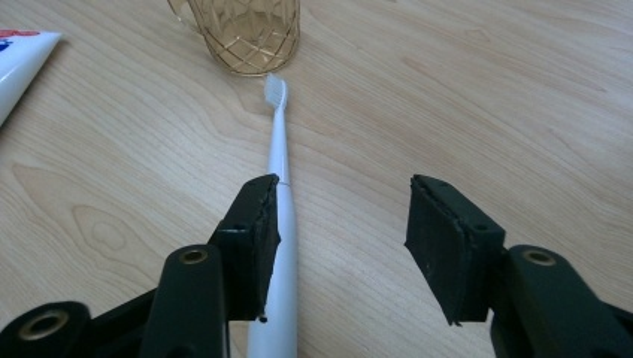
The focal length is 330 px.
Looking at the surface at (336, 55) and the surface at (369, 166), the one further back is the surface at (336, 55).
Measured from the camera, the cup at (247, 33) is 211 millimeters away.
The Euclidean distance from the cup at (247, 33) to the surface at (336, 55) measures 74 millimeters.
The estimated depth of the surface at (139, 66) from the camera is 248 millimeters.
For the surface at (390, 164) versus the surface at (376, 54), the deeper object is the surface at (376, 54).
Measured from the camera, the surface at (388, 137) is 223 millimeters away.
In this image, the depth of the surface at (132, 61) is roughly 249 millimeters.
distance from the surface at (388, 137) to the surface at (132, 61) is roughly 204 millimeters
